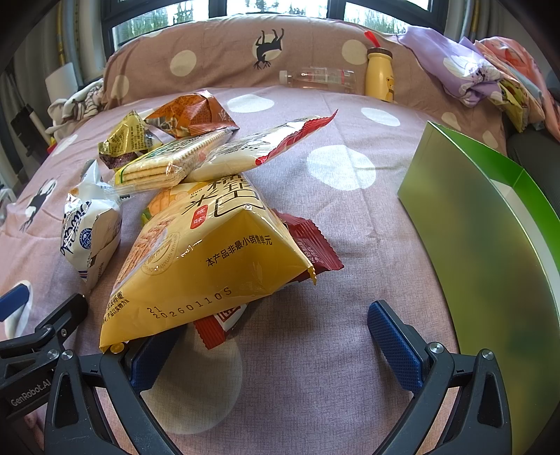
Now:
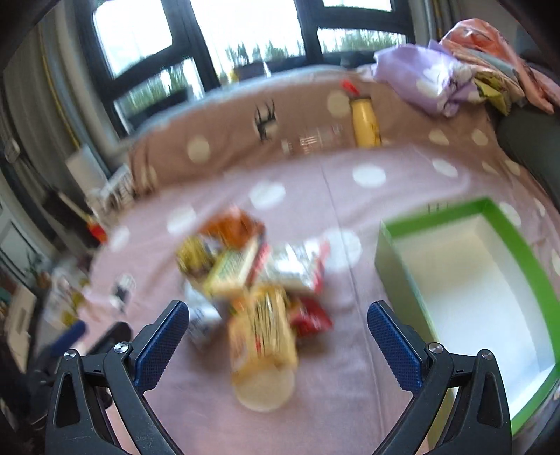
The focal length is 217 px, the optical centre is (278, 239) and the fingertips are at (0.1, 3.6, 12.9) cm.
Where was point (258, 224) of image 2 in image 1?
[229, 120]
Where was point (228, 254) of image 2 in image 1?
[175, 142]
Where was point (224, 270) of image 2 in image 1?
[158, 152]
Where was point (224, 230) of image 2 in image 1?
[179, 113]
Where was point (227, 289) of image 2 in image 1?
[149, 167]
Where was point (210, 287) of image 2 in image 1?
[125, 169]
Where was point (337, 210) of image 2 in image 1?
[341, 130]
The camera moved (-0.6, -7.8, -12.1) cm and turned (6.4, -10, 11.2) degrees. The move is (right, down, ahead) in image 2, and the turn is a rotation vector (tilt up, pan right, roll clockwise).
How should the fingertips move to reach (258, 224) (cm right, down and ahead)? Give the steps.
In image 1: (229, 120)
Lens distortion: too large to triangulate
Depth ~ 36.2 cm
Right of the camera = (x - centre x) * depth / focal length = (258 - 278) * 36.2 / 217 = -3.3 cm
Down from the camera = (y - centre y) * depth / focal length = (224 - 239) * 36.2 / 217 = -2.5 cm
From the fingertips = (right, down, depth) - fingertips = (-3.3, -2.5, 36.2) - (0.1, 3.6, 12.9) = (-3.4, -6.1, 23.3) cm
Between the fingers? no
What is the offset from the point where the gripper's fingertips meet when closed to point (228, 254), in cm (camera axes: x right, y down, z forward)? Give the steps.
In image 1: (175, 142)
Lens distortion: too large to triangulate
Depth ~ 31.8 cm
Right of the camera ~ -7.6 cm
Down from the camera ~ 2.2 cm
From the fingertips = (right, down, depth) - fingertips = (-7.6, 2.2, 31.8) - (0.1, 3.6, 12.9) = (-7.7, -1.4, 18.9) cm
Between the fingers? no
